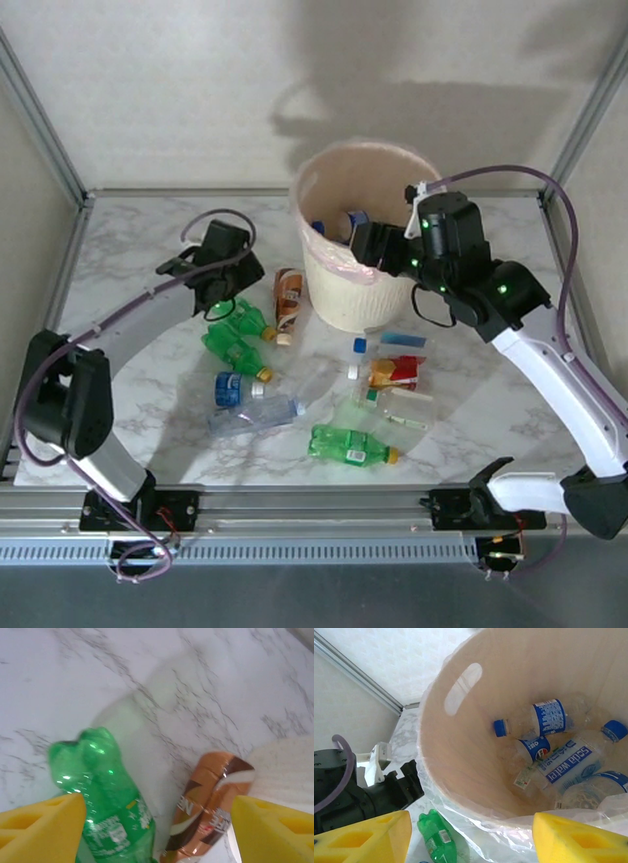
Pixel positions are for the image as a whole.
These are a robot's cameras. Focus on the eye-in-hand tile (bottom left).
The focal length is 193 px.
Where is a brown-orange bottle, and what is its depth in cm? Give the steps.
Location: (211, 809)
Opposite edges: (179, 799), (229, 825)
Span in the image = √((229 - 179)² + (825 - 799)²) = 56 px
Physical span ≈ 5.5 cm
Distance from the camera = focal length · physical span / span in the image = 193 · 5.5 / 56 = 19.0 cm
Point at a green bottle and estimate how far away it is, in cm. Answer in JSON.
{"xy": [105, 799], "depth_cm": 14.9}
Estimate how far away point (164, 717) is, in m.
0.234
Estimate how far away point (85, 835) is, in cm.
14.7
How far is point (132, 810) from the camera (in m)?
0.155
